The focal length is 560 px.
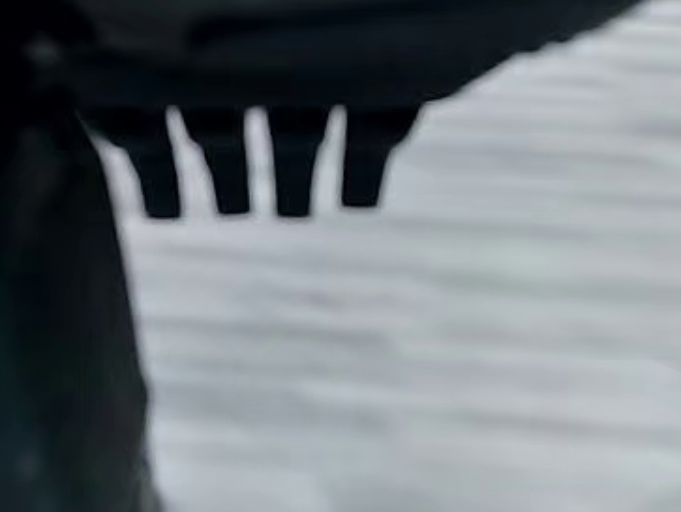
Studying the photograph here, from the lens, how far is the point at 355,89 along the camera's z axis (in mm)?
76

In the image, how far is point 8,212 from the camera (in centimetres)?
6.1

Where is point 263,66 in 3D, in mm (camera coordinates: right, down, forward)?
(-9, -23, 67)

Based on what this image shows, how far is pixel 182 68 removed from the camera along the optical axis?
0.066 metres

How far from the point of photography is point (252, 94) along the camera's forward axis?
74mm

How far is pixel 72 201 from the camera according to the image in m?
0.071

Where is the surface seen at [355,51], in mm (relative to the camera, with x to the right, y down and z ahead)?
(2, -24, 66)

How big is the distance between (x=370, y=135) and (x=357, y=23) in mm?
55

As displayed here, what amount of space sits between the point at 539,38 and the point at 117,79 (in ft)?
0.170

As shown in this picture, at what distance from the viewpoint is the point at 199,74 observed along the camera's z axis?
6.8cm

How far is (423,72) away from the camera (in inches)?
2.88

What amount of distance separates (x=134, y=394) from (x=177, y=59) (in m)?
0.054

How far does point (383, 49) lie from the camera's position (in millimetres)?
66

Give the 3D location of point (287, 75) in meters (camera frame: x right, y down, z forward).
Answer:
(-0.007, -0.023, 0.070)

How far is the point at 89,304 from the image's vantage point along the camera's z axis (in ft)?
0.247
